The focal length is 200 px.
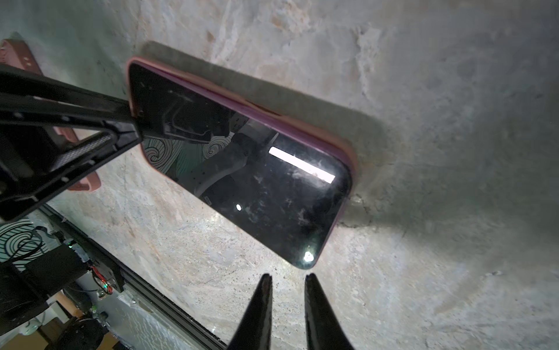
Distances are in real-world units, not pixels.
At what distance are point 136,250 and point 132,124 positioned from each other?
0.745 ft

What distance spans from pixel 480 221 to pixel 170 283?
31.9cm

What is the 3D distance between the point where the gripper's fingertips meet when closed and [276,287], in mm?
76

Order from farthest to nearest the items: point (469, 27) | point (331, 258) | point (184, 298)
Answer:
point (184, 298)
point (331, 258)
point (469, 27)

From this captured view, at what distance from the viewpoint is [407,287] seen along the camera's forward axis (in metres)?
0.11

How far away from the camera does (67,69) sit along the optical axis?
171 millimetres

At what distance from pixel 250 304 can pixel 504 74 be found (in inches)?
4.39

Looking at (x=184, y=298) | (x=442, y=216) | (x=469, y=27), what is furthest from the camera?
(x=184, y=298)

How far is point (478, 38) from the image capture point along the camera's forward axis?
0.06 m

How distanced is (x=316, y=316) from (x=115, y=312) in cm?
65.5

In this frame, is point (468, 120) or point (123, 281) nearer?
point (468, 120)

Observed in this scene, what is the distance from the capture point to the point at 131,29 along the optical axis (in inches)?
4.85

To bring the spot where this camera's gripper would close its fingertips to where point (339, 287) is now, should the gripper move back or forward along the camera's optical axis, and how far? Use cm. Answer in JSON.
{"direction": "forward", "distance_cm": 3.6}

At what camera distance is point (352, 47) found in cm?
7.8

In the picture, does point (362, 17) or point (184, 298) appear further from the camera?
point (184, 298)

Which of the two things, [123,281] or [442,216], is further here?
[123,281]

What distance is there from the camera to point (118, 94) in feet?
0.51

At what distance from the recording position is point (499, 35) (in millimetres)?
60

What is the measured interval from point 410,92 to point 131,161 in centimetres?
22.3

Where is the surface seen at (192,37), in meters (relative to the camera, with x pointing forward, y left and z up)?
(0.107, 0.052, 0.069)

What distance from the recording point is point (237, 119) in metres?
0.10

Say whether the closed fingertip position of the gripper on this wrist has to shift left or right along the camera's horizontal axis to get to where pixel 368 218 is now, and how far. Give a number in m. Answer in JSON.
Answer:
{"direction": "right", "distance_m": 0.043}

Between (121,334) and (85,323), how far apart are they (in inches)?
7.68

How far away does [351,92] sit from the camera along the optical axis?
8.4 centimetres

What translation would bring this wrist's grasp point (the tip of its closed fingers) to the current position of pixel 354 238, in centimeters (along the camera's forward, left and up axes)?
(1.6, -3.9, 1.6)

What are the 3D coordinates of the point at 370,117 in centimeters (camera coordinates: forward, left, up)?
(8.4, -3.6, 2.2)

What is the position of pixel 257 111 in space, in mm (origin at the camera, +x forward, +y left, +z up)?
(98, 15, 28)
